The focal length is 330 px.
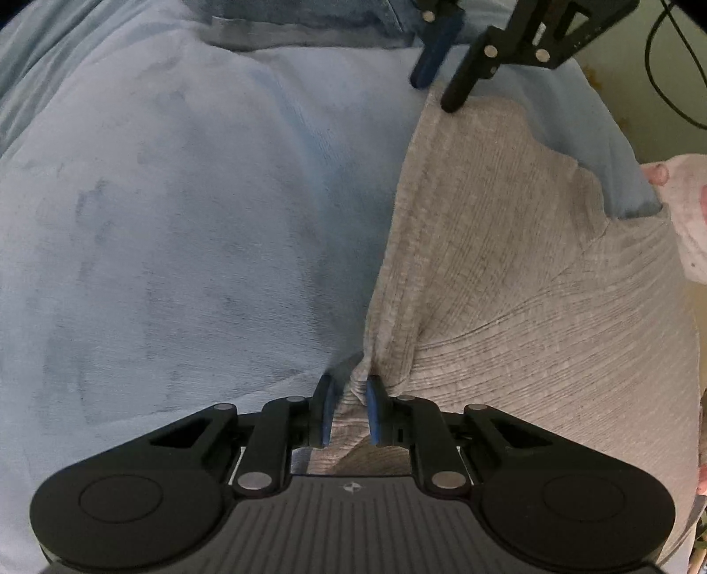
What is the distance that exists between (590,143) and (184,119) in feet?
0.844

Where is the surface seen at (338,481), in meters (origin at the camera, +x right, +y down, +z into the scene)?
(-0.004, 0.035, 0.061)

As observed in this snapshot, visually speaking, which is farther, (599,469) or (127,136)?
(127,136)

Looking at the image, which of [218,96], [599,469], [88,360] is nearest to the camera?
[599,469]

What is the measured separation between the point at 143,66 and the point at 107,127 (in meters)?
0.061

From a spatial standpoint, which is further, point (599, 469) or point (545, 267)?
point (545, 267)

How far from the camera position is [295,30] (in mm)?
155

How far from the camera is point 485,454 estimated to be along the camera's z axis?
7.2cm

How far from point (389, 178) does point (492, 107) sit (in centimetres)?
8.1

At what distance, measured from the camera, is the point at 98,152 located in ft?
0.413

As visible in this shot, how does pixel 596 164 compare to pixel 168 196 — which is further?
pixel 596 164

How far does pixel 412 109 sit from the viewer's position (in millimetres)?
158

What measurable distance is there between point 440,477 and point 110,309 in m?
0.148

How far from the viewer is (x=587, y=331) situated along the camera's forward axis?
0.506ft

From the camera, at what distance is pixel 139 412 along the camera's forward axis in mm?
125

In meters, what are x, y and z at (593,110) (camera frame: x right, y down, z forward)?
(0.176, -0.149, 0.168)

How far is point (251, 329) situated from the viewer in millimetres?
134

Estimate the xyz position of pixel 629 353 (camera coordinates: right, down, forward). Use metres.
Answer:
(0.174, 0.029, 0.159)

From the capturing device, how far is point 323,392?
11.3cm

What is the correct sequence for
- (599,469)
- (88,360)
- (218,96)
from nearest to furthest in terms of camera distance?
(599,469) < (88,360) < (218,96)

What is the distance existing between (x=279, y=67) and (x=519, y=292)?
0.600ft

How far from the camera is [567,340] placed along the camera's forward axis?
0.152 metres

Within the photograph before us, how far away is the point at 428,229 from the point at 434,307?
0.034 meters
